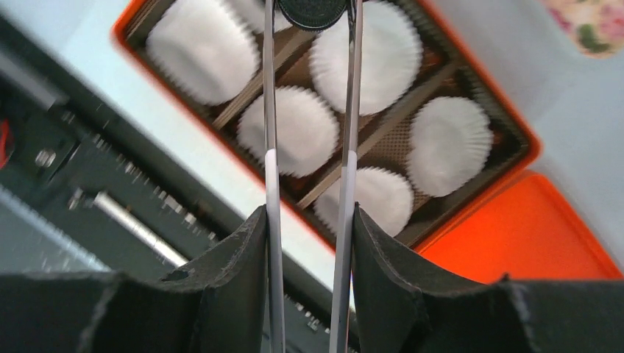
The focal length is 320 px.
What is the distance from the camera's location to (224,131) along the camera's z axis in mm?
280

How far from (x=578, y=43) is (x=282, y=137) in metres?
0.289

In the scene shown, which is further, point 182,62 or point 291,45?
point 182,62

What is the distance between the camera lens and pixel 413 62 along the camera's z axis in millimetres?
284

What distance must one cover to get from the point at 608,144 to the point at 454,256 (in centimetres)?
19.2

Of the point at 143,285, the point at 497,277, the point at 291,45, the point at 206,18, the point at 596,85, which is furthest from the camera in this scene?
the point at 497,277

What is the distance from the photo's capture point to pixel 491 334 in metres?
0.035

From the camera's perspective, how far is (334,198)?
0.323 m

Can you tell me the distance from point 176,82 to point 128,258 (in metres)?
0.212

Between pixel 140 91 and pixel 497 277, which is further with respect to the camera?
pixel 497 277

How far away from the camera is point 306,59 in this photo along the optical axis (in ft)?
0.947

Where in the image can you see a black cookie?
[313,11]

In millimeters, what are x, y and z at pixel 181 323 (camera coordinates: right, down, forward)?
(-20, 22, 48)

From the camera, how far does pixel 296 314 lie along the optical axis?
1.239 ft

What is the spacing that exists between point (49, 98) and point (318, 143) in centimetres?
27.4

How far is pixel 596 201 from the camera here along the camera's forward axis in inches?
13.26

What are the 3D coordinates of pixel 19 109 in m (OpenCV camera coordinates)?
(-0.292, -0.066, 0.311)

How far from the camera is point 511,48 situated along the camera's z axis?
11.70 inches
